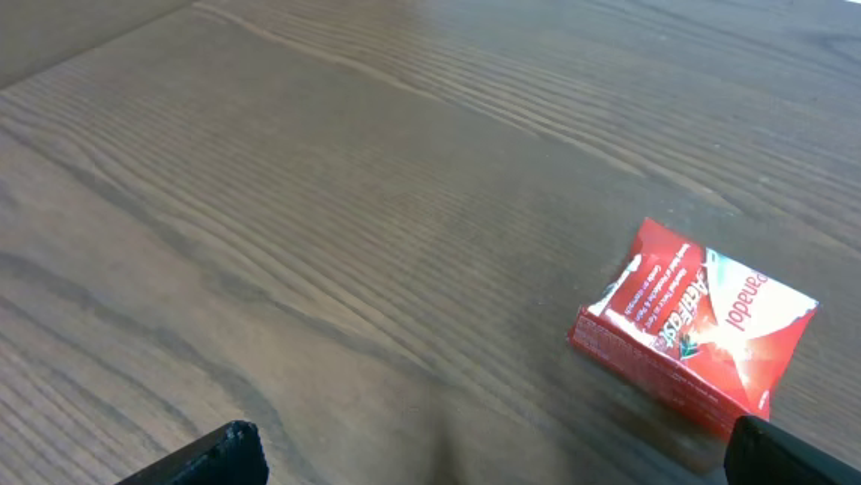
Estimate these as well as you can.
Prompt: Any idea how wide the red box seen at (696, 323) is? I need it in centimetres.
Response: 7.5

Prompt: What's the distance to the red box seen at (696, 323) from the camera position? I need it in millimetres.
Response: 203

